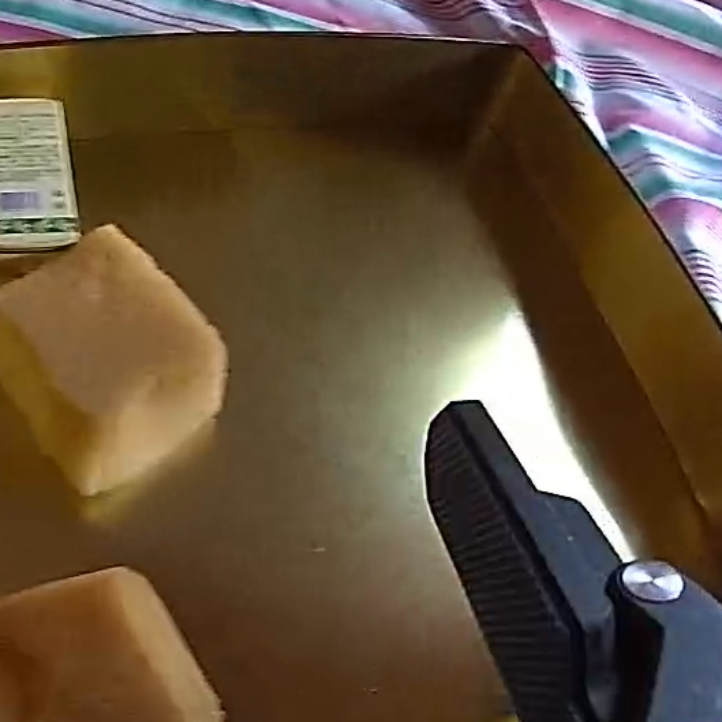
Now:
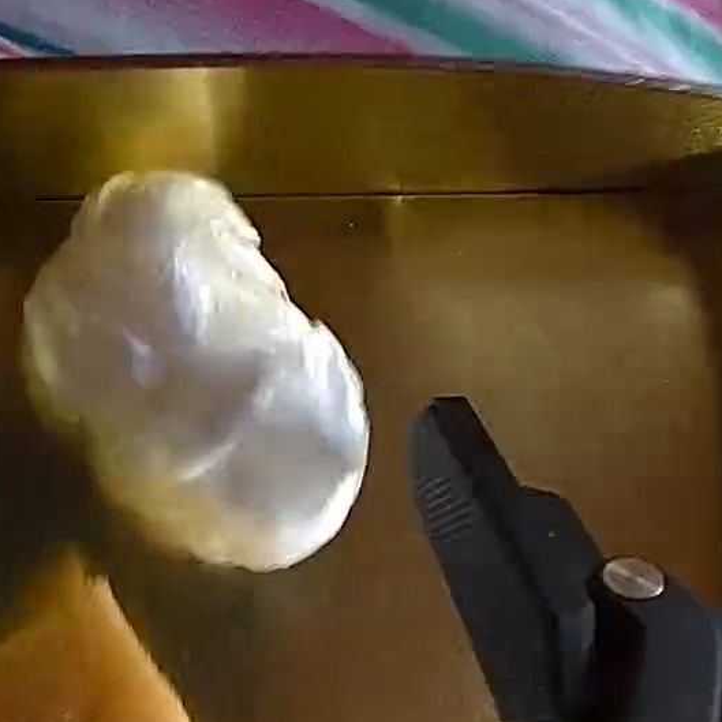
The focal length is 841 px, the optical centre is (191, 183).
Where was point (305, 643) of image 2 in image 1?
[225, 308]
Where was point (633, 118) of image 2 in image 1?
[342, 67]
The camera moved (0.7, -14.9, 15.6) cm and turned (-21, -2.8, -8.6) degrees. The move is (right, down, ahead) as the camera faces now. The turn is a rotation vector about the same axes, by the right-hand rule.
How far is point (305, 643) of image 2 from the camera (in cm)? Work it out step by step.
Match in image 1: (225, 308)
Lens distortion: too large to triangulate
Estimated depth: about 14.0 cm
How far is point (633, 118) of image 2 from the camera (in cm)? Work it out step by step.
Match in image 1: (342, 67)
Lens distortion: too large to triangulate
Estimated depth: about 15.1 cm
